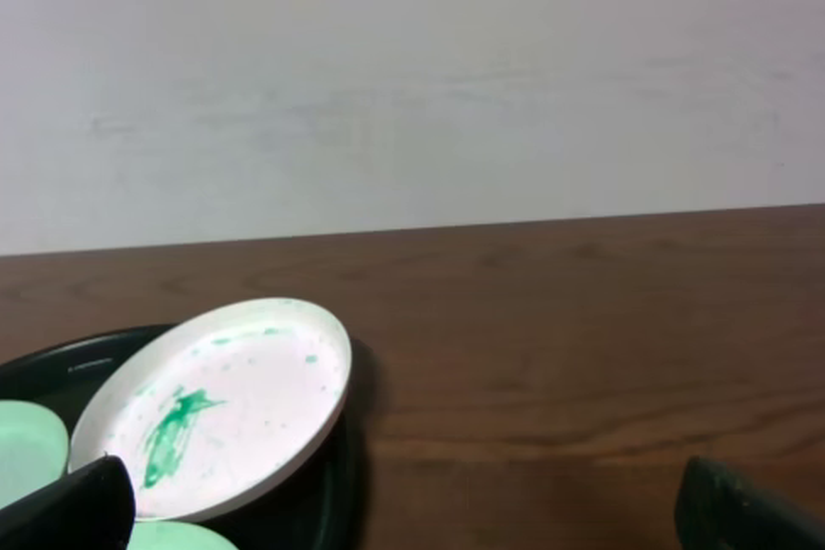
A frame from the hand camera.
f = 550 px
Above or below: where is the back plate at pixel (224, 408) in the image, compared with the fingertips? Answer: above
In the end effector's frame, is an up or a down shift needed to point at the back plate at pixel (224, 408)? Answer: down
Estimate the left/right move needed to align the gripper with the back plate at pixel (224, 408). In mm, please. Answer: 112 to the left
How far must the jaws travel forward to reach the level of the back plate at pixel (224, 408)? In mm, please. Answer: 222
